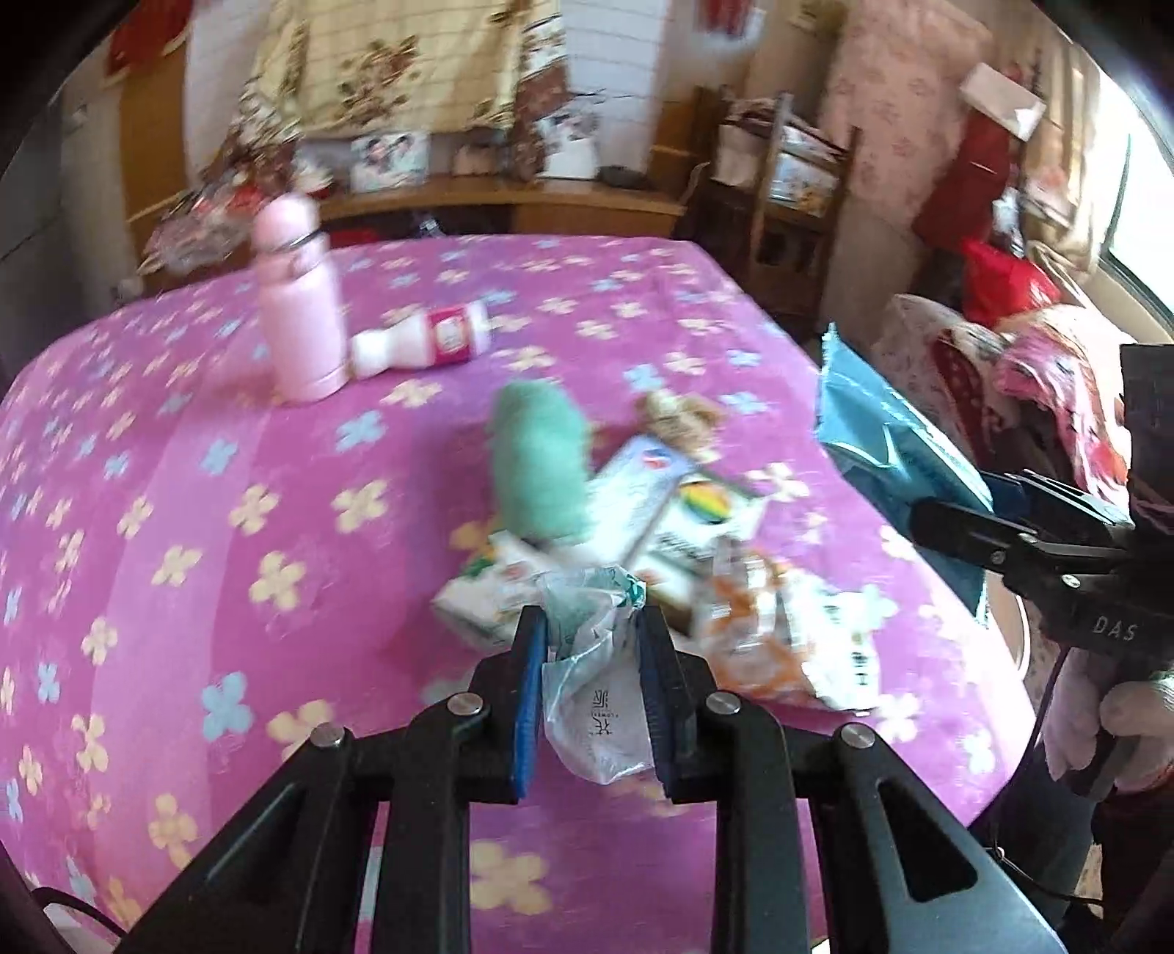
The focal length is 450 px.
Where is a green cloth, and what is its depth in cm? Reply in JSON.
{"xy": [539, 462], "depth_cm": 23.9}
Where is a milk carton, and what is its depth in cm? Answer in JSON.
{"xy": [491, 587], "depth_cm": 19.7}
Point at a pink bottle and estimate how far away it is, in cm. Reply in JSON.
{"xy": [301, 315], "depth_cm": 26.2}
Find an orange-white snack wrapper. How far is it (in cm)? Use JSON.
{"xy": [778, 638], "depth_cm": 19.0}
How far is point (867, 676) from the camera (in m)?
0.21
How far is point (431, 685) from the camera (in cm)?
19.8
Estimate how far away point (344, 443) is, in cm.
29.3
